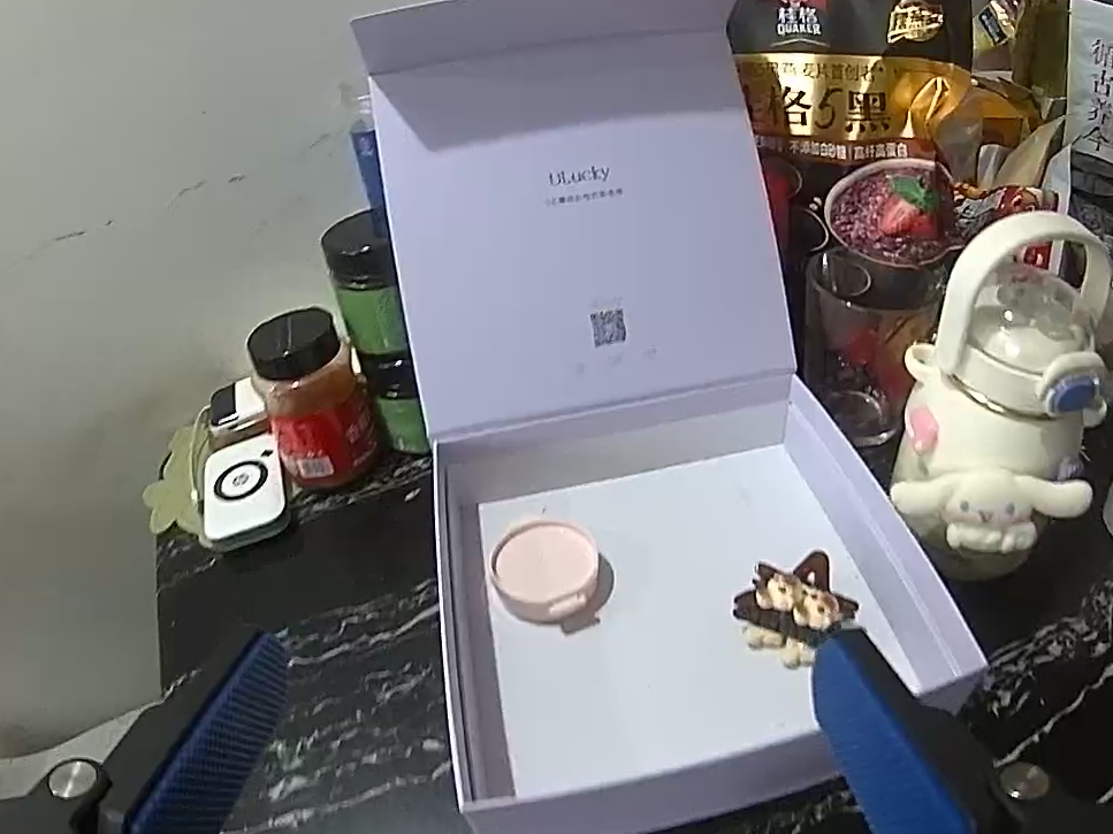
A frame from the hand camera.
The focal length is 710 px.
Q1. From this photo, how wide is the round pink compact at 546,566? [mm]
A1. 58 mm, roughly.

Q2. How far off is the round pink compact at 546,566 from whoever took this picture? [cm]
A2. 37.0 cm, roughly.

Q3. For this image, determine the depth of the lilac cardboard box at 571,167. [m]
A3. Its depth is about 0.390 m.

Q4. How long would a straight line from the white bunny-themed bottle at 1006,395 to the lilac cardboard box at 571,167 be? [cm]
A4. I'd say 26.4 cm.

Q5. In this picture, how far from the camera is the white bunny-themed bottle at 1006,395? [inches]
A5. About 10.5 in.

